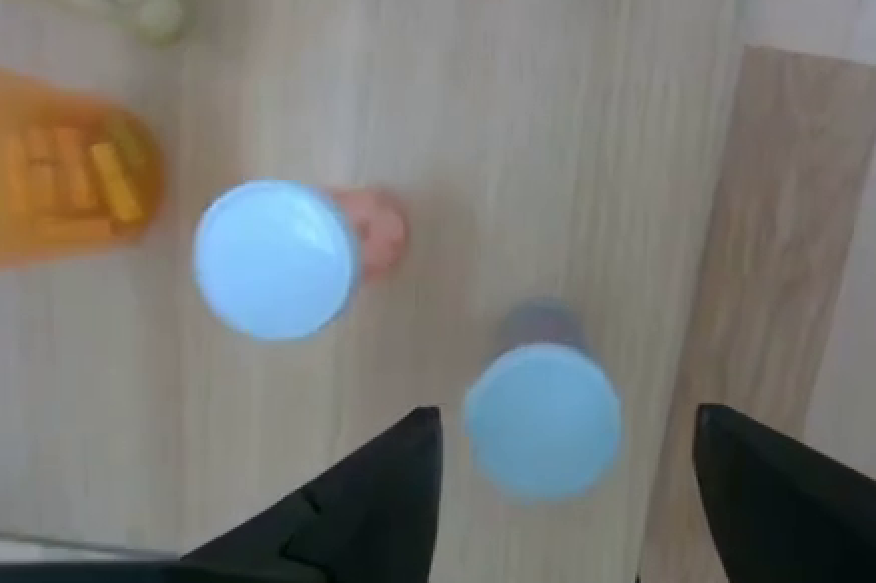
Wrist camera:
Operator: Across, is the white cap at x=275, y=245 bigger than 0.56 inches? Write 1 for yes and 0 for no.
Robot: 1
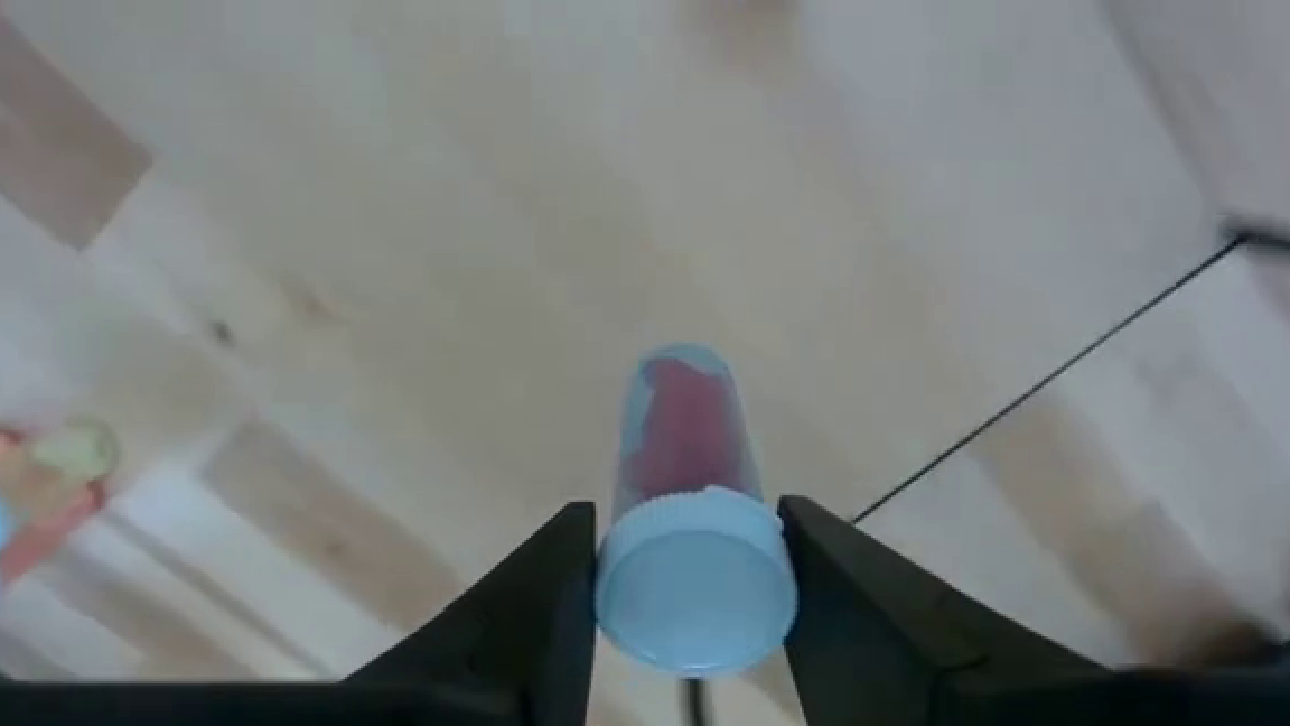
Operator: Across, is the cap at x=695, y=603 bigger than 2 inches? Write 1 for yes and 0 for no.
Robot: 0
